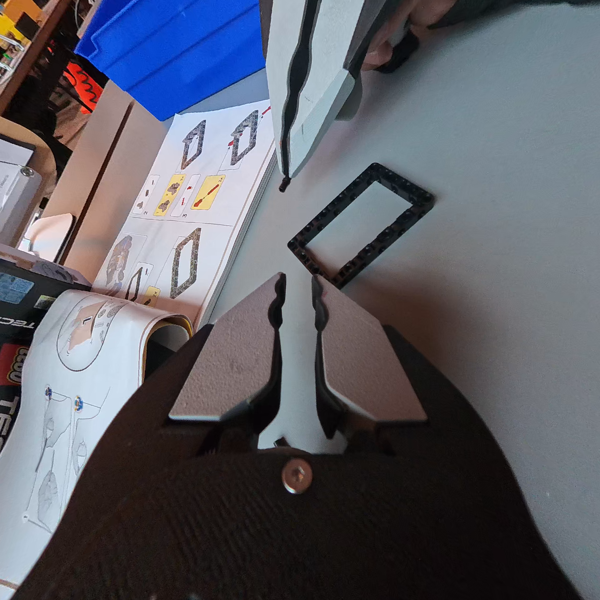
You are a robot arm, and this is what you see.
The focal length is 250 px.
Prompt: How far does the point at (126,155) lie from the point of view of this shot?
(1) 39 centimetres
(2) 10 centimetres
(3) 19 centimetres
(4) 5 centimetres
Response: (1)

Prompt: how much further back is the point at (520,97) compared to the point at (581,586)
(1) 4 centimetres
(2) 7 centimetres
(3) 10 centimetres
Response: (2)

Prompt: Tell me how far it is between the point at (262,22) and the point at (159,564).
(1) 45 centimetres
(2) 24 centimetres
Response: (2)

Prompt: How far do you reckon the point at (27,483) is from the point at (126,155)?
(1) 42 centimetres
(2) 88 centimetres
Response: (1)

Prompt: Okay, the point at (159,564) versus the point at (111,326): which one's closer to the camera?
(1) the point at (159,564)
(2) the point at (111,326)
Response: (1)

